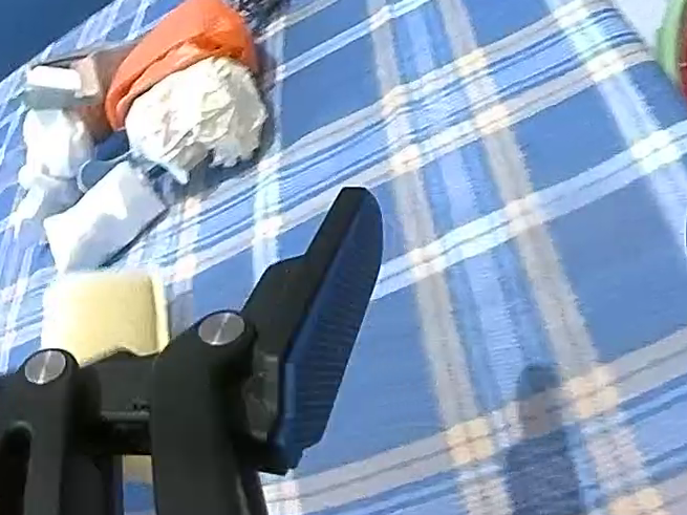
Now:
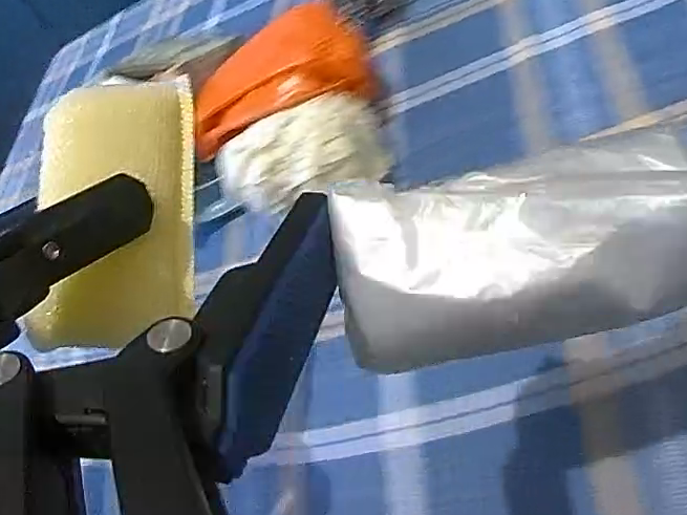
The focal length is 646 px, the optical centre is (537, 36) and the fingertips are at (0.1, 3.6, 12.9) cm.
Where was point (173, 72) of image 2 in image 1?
[88, 59]
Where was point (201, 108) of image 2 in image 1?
[112, 83]
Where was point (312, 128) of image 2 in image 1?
[197, 84]
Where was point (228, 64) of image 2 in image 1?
[135, 49]
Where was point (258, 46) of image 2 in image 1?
[158, 31]
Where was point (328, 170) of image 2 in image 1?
[210, 117]
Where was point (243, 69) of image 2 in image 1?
[146, 50]
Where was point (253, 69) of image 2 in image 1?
[153, 48]
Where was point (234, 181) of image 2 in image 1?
[136, 135]
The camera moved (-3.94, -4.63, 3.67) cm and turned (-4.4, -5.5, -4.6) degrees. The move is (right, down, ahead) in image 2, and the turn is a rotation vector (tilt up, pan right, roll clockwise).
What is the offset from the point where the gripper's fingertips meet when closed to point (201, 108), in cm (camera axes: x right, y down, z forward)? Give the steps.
Same point in image 1: (112, 83)
Lens distortion: noticeable, but triangulation still works here
Without the rotation = (112, 83) rotated by (4.4, 5.5, 4.6) degrees = (196, 2)
Parallax in y = 2 - 108 = -106 px
Pixels from centre = 2 - 36 = -34 px
Depth = (focal length * move down - pixels from centre * move ahead) / parallax = (646 * (-4.63) - (-34) * 3.67) / (-106) = (-2990.98 - (-124.78)) / (-106) = -2866.2 / (-106) = 27.0 cm
Right of the camera: about -15.6 cm
Down from the camera: about 3.4 cm
Offset = (right, down, depth) - fingertips = (-15.6, 3.4, 27.0) - (0.1, 3.6, 12.9) = (-15.7, -0.2, 14.1) cm
Between the fingers? no
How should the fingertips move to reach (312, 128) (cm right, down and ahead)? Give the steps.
Same point in image 1: (197, 84)
Lens distortion: noticeable, but triangulation still works here
Without the rotation = (197, 84) rotated by (4.4, 5.5, 4.6) degrees = (272, 10)
Parallax in y = 10 - 128 = -118 px
Pixels from centre = 10 - 36 = -26 px
Depth = (focal length * move down - pixels from centre * move ahead) / parallax = (646 * (-4.63) - (-26) * 3.67) / (-118) = (-2990.98 - (-95.42)) / (-118) = -2895.56 / (-118) = 24.5 cm
Right of the camera: about -9.0 cm
Down from the camera: about 3.7 cm
Offset = (right, down, depth) - fingertips = (-9.0, 3.7, 24.5) - (0.1, 3.6, 12.9) = (-9.1, 0.1, 11.6) cm
Between the fingers? no
